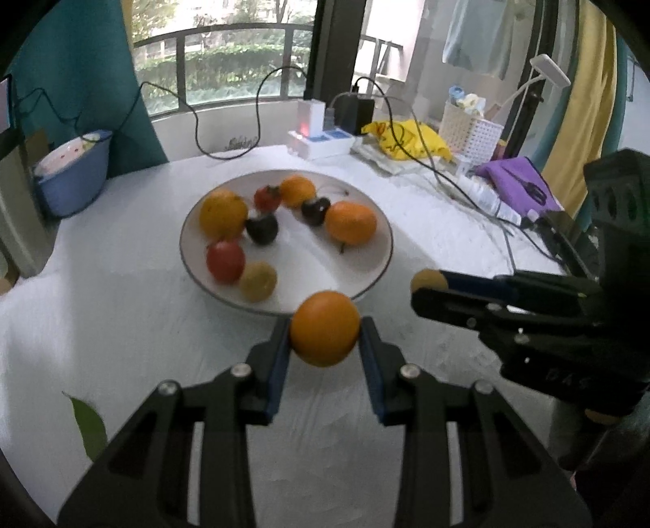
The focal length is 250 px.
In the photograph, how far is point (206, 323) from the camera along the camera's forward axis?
0.159m

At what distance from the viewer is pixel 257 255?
0.660ft

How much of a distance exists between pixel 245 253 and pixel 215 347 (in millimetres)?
84

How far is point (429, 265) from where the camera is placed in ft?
0.733

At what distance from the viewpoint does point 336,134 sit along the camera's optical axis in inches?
14.35

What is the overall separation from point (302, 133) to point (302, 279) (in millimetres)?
266

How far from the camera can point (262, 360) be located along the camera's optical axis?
0.283ft

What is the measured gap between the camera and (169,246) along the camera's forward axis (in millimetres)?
201

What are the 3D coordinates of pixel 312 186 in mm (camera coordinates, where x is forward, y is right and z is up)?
(239, -10, 75)

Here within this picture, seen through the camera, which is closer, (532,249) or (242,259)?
(242,259)

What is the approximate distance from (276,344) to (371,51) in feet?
7.654

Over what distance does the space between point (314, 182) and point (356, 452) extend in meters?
0.242

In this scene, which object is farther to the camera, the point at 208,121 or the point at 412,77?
the point at 412,77

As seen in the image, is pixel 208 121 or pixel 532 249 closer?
pixel 532 249

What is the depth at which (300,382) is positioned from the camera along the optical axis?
14.2 cm

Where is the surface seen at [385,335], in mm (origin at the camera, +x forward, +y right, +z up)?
(171, 46, -53)

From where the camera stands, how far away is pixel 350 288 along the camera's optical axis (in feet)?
0.582
